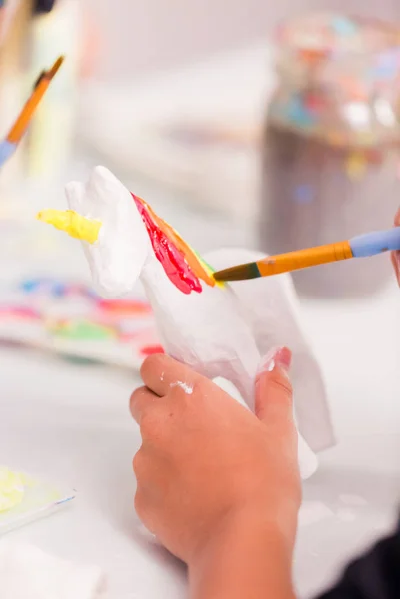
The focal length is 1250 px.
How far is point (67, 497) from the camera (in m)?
0.457
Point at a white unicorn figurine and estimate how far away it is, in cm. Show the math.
Pixel: (197, 304)
Edge pixels: (68, 185), (332, 433)
Apparent size = sqrt((332 - 68)**2 + (433 - 185)**2) = 362 px
Real size ~ 13.0 cm
Depth = focal length * real size / apparent size = 1250 * 13.0 / 362 = 44.9 cm
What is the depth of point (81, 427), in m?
0.523
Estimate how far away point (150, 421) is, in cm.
44.2
